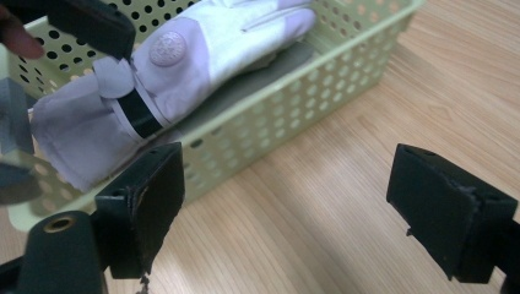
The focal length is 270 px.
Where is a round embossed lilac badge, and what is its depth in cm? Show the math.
Position in the image: (168, 47)
Edge pixels: (154, 64), (181, 37)
Size in pixels = √((181 − 154)² + (64 − 37)²) = 38 px
Physical size ≈ 3.0 cm
Distance = focal length × physical size ÷ size in pixels = 270 × 3.0 ÷ 38 = 21.3 cm
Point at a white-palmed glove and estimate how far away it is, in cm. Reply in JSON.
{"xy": [103, 114], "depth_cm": 18.8}
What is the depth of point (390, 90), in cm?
24.9
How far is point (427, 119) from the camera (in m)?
0.23
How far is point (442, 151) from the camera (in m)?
0.21
